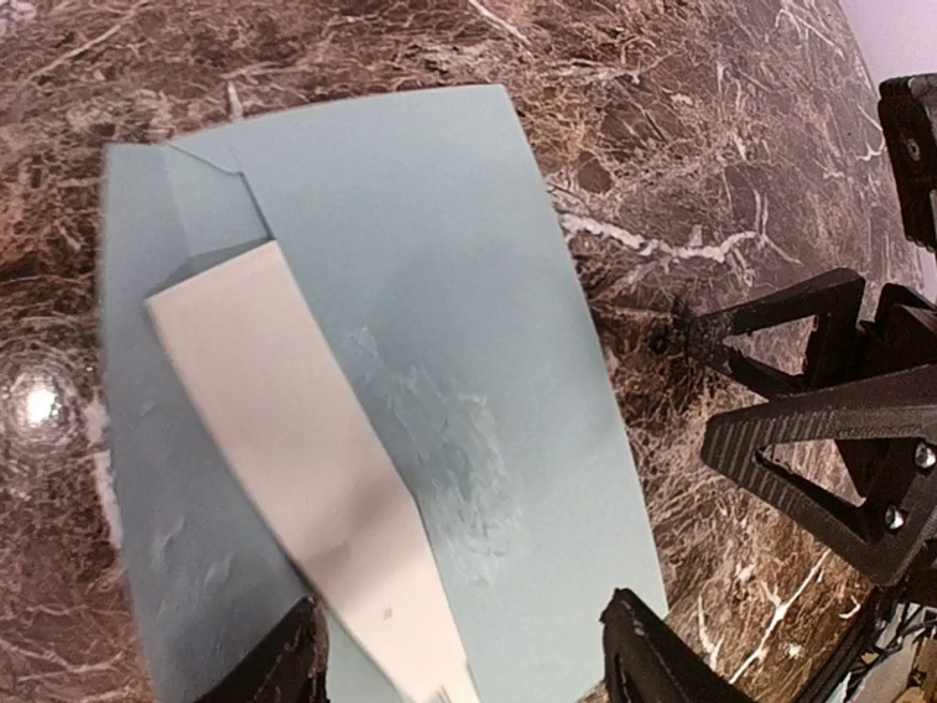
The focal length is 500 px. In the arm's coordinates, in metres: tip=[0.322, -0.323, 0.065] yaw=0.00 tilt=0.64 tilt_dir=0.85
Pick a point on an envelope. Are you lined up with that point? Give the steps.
Envelope: at (401, 204)
Where the gripper would land if it went straight down: (396, 554)
Offset right in the picture: about 0.003 m
Offset up in the picture: about 0.099 m
Picture right, in the arm's axes = (cos(yaw), sin(yaw)) = (cos(0.00), sin(0.00)) = (1.000, 0.000)
Picture up, in the arm's axes = (-sin(yaw), cos(yaw)) = (0.000, 1.000)
Move = offset right * picture right + offset up * picture up = 0.003 * (1.000, 0.000) + 0.099 * (0.000, 1.000) = (0.003, 0.099) m
New position = tip + move = (0.322, -0.323) + (0.003, 0.099) = (0.325, -0.224) m
Length of the move = sqrt(0.003^2 + 0.099^2) = 0.099 m
Lined up (within 0.02 m)? 0.099 >= 0.02, so no
